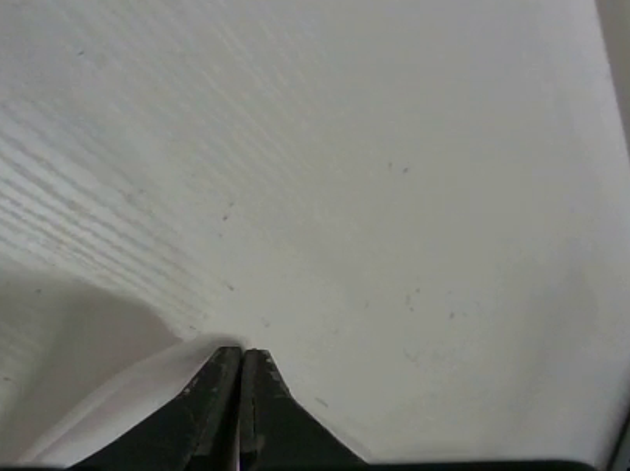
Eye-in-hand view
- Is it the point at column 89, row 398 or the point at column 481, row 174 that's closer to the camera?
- The point at column 89, row 398 is closest.
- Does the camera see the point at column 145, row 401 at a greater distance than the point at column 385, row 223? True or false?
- False
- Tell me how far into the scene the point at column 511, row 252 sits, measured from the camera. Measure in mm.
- Depth: 347 mm.
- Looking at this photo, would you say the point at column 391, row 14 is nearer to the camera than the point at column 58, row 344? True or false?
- False
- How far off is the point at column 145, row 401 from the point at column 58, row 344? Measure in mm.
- They're about 36 mm apart.
